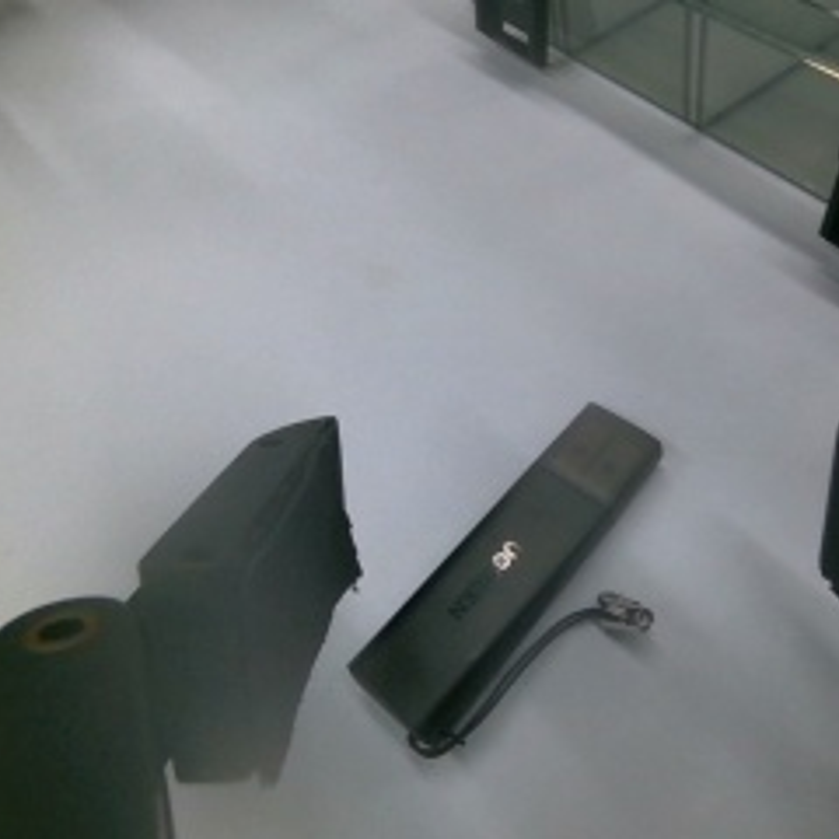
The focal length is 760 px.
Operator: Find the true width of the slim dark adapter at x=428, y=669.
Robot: 0.7 inches
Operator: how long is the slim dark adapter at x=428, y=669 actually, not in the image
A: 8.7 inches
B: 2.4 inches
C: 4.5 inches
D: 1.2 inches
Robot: B: 2.4 inches
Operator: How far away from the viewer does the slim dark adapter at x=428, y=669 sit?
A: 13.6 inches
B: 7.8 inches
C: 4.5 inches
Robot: C: 4.5 inches
